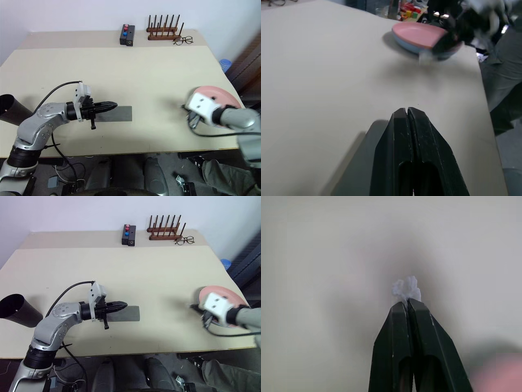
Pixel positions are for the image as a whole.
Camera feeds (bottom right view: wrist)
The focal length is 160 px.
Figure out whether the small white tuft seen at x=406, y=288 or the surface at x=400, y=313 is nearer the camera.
surface at x=400, y=313

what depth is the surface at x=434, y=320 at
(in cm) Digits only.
7.1

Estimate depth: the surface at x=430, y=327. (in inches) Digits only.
2.6

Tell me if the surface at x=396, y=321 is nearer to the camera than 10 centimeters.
yes

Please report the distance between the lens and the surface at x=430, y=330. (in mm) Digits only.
64

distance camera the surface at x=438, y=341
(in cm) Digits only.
6.1

